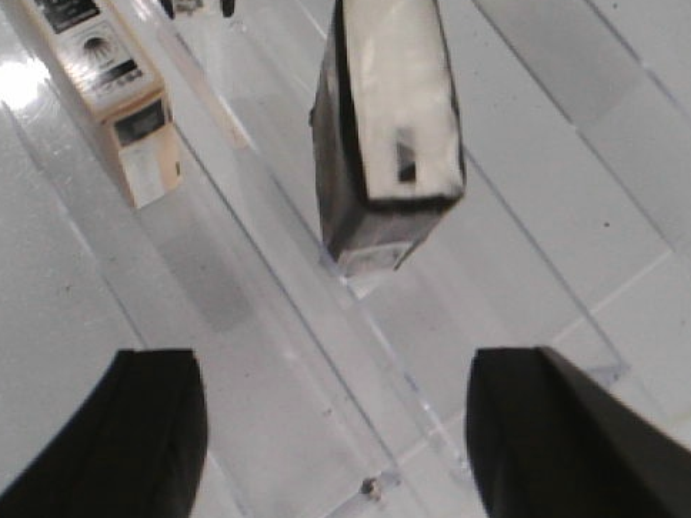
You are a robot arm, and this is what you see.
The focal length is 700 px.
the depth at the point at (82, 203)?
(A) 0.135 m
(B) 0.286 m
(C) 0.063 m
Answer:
(B)
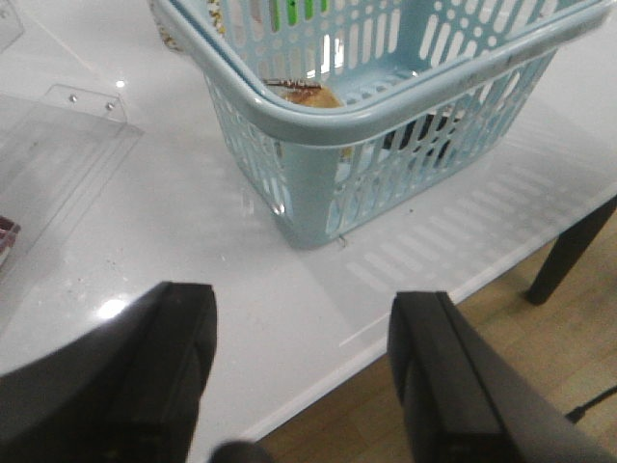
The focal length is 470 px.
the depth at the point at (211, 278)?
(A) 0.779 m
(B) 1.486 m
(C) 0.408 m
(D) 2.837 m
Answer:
(C)
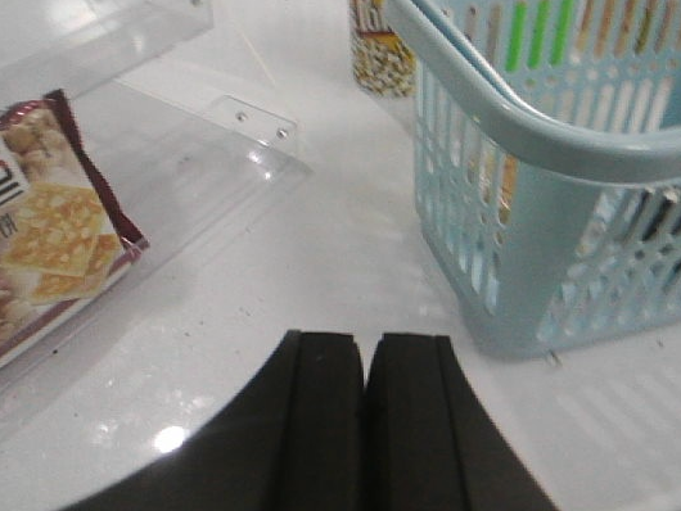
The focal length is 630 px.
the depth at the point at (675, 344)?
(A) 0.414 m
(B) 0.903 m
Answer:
(A)
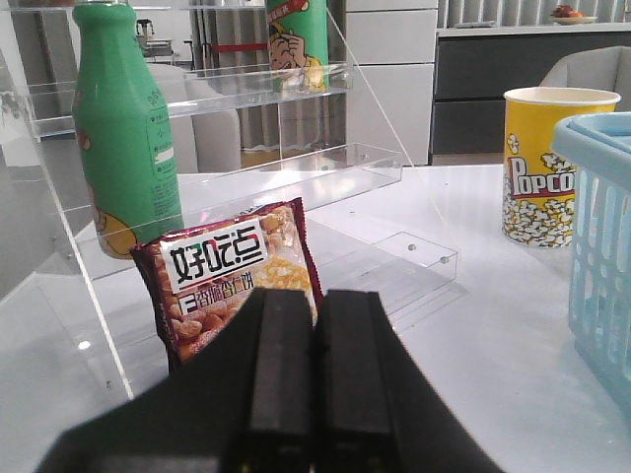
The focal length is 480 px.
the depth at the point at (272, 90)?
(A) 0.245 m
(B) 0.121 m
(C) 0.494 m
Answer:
(C)
